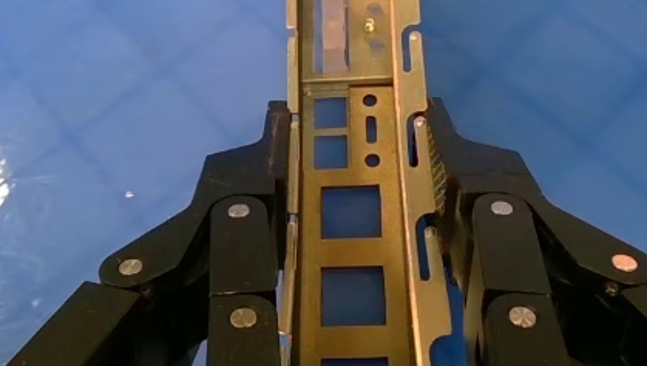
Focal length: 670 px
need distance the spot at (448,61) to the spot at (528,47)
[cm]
around 2.3cm
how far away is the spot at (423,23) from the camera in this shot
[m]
around 0.195m
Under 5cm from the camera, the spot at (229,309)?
no
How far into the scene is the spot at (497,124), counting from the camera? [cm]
around 17.9cm
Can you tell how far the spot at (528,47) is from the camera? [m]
around 0.189m
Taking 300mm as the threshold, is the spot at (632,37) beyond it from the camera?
no
